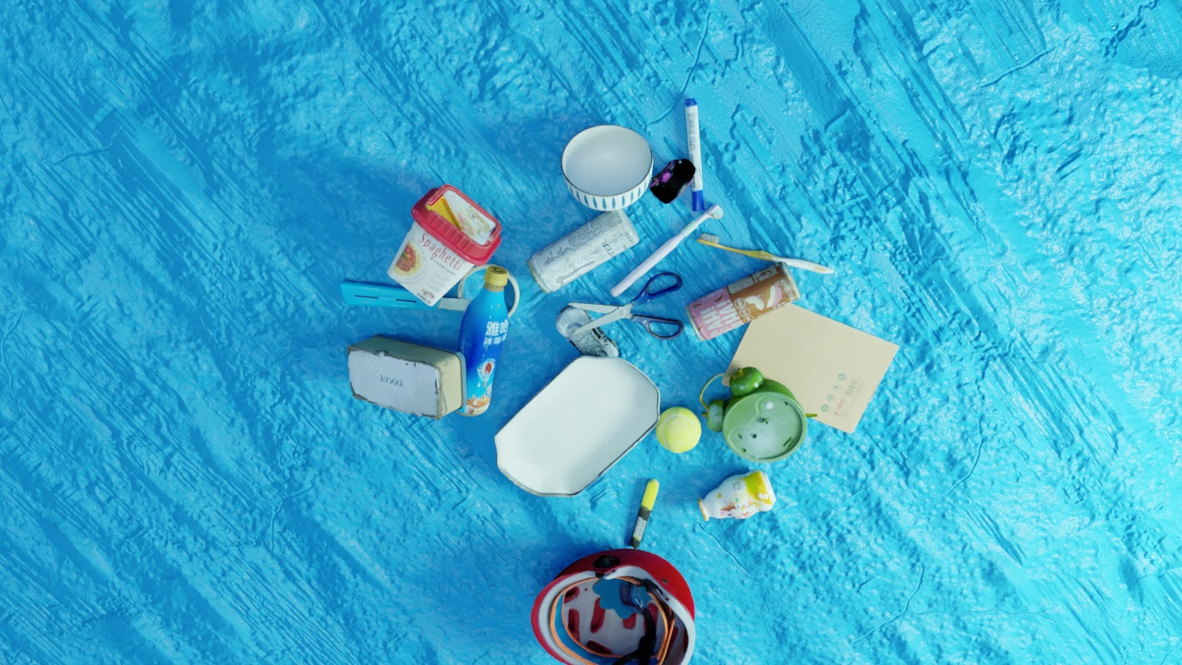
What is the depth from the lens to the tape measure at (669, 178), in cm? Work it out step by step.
Edges: (655, 196), (691, 162)
True size across the line of sight ~ 6.5 cm
Apparent size = sqrt((691 - 655)**2 + (196 - 162)**2) = 50 px
Focal length ~ 850 px
Depth = focal length * true size / apparent size = 850 * 6.5 / 50 = 110.5 cm
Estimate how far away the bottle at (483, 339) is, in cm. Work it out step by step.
Edges: (497, 265), (466, 415)
True size across the line of sight ~ 21.1 cm
Apparent size = sqrt((497 - 466)**2 + (415 - 265)**2) = 153 px
Depth = focal length * true size / apparent size = 850 * 21.1 / 153 = 117.2 cm
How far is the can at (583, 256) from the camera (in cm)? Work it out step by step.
Edges: (533, 278), (630, 221)
True size across the line of sight ~ 15.1 cm
Apparent size = sqrt((630 - 533)**2 + (278 - 221)**2) = 113 px
Depth = focal length * true size / apparent size = 850 * 15.1 / 113 = 113.6 cm
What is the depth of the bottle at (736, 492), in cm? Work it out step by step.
Edges: (700, 510), (771, 486)
True size across the line of sight ~ 11.0 cm
Apparent size = sqrt((771 - 700)**2 + (510 - 486)**2) = 75 px
Depth = focal length * true size / apparent size = 850 * 11.0 / 75 = 124.7 cm
